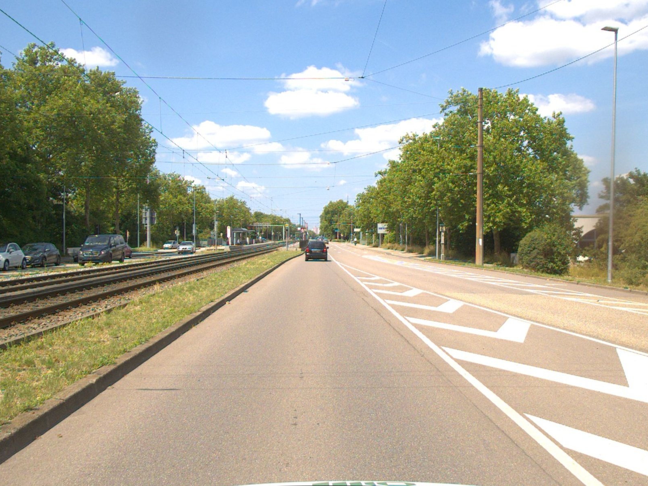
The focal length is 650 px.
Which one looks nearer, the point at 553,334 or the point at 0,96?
the point at 553,334

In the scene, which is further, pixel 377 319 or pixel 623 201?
pixel 623 201

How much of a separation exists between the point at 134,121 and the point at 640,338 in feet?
210

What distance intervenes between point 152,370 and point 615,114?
24631 millimetres

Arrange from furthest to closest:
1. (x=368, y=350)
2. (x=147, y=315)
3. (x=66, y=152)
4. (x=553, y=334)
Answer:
(x=66, y=152) → (x=147, y=315) → (x=553, y=334) → (x=368, y=350)

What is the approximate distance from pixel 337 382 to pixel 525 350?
3.72 m

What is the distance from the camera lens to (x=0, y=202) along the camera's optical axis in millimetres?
53742

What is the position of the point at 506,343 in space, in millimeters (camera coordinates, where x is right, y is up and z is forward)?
(2866, -1505, 10284)

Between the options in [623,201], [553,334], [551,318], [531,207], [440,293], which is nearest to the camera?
[553,334]

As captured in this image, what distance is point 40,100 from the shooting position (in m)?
56.0

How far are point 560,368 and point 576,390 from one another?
1253mm

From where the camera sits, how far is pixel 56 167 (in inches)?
2218

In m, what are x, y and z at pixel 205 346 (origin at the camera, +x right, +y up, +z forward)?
(-1.74, -1.45, 9.61)

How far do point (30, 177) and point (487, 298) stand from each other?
131ft

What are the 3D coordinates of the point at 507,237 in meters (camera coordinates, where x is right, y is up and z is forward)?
(17.07, 0.52, 60.65)

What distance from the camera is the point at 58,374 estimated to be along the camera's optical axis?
22.8 ft

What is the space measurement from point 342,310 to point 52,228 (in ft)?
179

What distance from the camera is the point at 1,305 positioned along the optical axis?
47.2 feet

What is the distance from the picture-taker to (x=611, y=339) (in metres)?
10.9

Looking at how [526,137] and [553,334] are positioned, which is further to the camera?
[526,137]

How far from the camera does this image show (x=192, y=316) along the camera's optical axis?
12017 mm

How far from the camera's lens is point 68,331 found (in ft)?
32.8

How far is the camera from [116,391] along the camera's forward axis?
6.63 meters
